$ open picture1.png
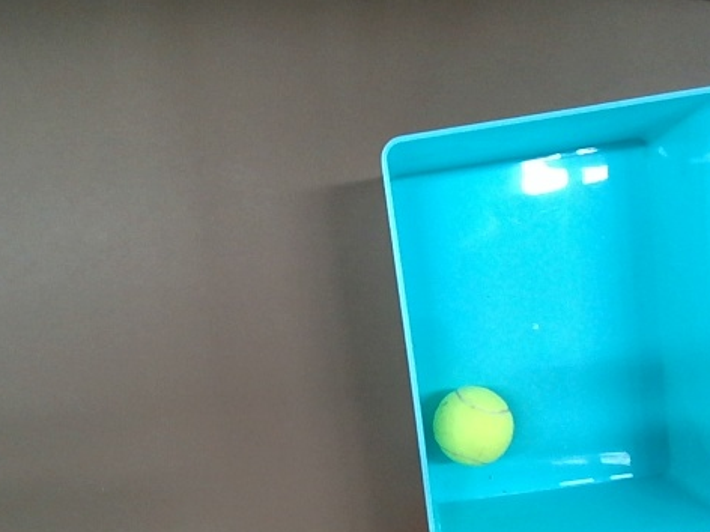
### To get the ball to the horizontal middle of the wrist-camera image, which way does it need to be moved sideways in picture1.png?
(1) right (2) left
(2)

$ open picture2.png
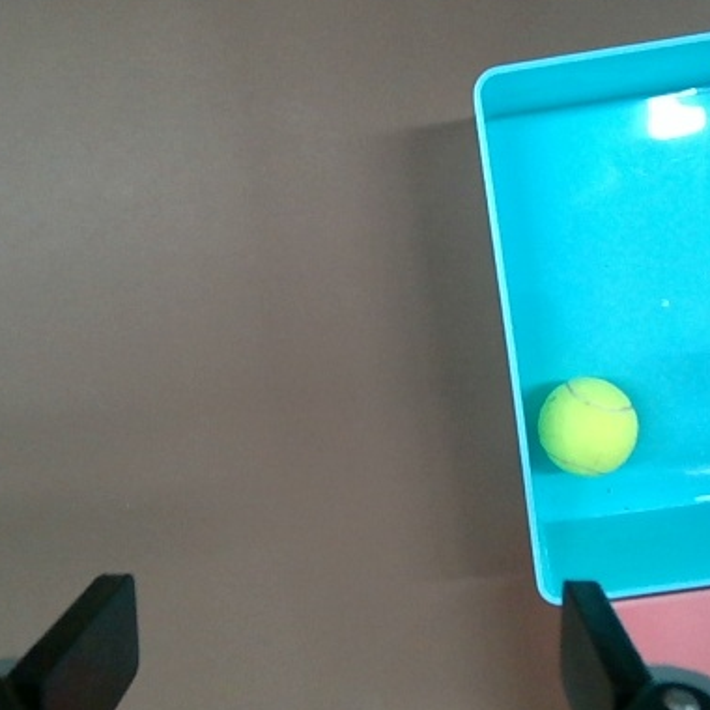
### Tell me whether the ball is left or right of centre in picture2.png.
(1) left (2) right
(2)

